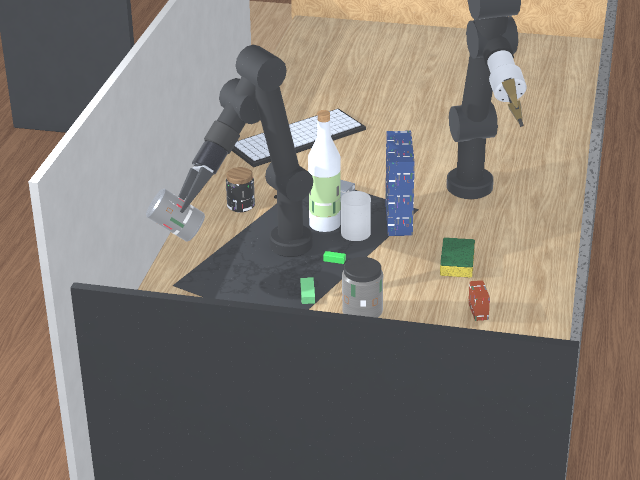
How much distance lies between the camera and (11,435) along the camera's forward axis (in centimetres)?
384.8

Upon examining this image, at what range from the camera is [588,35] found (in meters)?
4.37

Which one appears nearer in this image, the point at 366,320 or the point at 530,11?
the point at 366,320

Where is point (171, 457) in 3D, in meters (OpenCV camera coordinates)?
(-0.316, 0.462, 3.056)

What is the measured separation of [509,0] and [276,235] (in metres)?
0.76

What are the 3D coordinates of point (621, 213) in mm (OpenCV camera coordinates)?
(1000, -88, 4770)

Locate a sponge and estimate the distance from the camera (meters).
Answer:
(457, 257), 3.295 meters

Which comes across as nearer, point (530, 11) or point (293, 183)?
point (293, 183)

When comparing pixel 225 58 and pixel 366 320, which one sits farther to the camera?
pixel 225 58

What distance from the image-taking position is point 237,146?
3.79 m

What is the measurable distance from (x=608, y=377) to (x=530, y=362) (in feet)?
4.52

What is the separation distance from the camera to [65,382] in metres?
3.31

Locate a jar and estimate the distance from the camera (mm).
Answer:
(362, 287), 3087 mm

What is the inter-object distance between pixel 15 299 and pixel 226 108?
58.86 inches

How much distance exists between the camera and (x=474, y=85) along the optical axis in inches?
133.85

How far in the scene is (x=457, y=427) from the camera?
2.85 metres

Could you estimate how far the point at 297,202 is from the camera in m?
3.31

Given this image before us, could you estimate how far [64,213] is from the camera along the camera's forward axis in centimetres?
318.8

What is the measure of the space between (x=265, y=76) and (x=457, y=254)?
622mm
